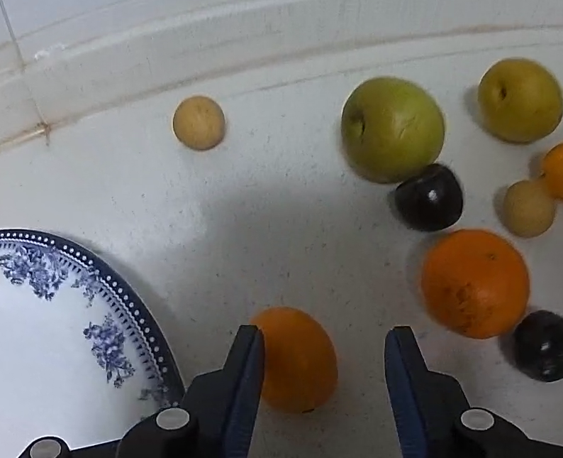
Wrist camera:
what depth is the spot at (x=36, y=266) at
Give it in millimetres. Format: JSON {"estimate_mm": 172}
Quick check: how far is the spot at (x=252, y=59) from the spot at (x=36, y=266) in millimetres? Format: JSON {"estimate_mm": 184}
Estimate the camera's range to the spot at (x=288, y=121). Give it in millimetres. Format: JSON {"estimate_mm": 238}
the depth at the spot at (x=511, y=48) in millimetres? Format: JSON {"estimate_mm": 291}
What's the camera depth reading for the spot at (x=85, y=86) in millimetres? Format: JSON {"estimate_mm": 245}
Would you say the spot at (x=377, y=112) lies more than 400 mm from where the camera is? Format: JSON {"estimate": false}
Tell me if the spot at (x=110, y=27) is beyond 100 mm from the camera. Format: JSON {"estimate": true}
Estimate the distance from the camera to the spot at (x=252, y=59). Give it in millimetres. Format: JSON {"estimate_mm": 270}
